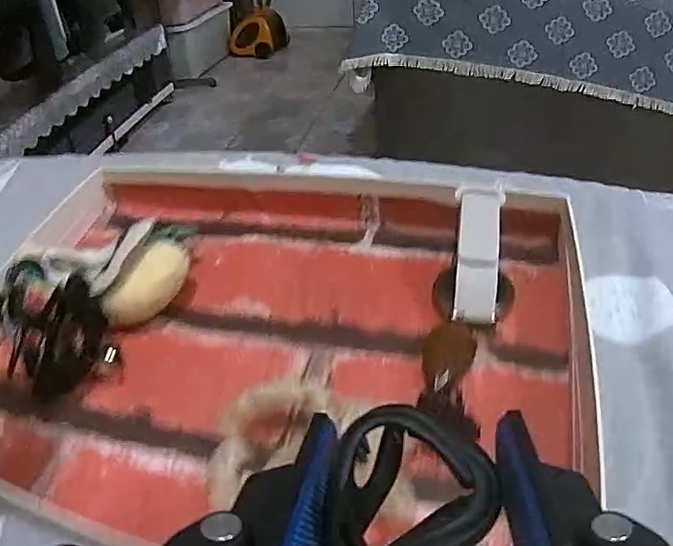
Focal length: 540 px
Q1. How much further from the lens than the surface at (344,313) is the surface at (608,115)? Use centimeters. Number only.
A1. 108

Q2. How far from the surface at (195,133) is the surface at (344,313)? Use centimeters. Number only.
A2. 215

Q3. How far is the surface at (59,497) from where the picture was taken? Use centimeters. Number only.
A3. 21

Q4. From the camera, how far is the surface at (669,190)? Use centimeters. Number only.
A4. 145

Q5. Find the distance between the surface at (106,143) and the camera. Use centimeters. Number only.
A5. 210

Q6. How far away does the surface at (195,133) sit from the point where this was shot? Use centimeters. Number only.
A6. 225

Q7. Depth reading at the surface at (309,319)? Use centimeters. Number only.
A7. 28

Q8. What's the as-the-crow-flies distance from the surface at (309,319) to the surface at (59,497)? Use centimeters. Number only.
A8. 16

